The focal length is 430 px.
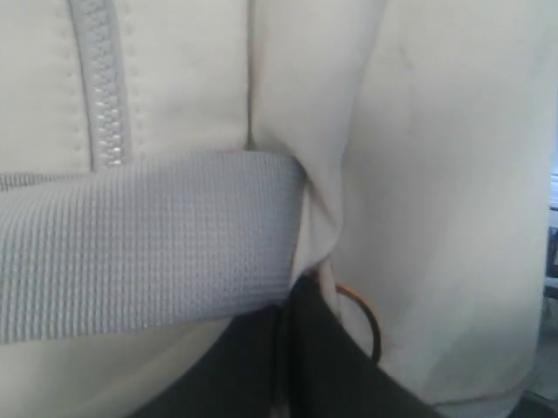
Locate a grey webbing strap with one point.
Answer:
(132, 245)

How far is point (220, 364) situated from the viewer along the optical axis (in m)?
0.07

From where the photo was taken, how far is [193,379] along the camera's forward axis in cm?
6.9

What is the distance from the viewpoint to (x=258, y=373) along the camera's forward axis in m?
0.07

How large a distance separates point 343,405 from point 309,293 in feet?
0.13

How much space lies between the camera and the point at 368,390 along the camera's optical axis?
0.07m

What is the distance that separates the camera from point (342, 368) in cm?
7.4

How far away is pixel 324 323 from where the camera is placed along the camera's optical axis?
90 millimetres

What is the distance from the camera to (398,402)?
0.210 ft

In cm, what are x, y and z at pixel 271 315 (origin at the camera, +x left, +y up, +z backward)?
(0.1, -2.7, -9.3)

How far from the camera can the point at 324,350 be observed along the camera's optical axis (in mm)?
80

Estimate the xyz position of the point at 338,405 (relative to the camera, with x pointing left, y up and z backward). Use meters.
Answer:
(-0.009, -0.031, -0.063)

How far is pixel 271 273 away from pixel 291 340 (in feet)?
0.07
